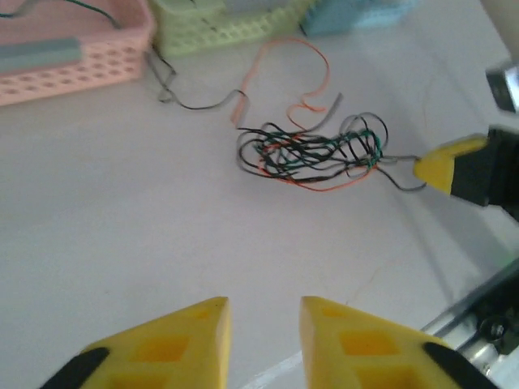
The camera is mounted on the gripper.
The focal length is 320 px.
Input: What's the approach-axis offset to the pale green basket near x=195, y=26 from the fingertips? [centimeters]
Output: 29.6 cm
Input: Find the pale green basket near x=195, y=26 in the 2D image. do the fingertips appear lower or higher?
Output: lower
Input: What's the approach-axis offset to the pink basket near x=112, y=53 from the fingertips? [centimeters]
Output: 24.0 cm
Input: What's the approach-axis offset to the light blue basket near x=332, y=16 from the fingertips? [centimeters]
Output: 40.0 cm
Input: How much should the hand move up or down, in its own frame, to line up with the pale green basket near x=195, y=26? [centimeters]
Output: up 8.6 cm
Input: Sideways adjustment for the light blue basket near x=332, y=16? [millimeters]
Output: right 90 mm
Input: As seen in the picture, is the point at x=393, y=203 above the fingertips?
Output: yes
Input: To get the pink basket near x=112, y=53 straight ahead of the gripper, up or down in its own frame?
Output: up
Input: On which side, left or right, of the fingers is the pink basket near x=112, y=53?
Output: left
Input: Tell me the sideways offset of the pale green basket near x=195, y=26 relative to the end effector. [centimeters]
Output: left 6.9 cm
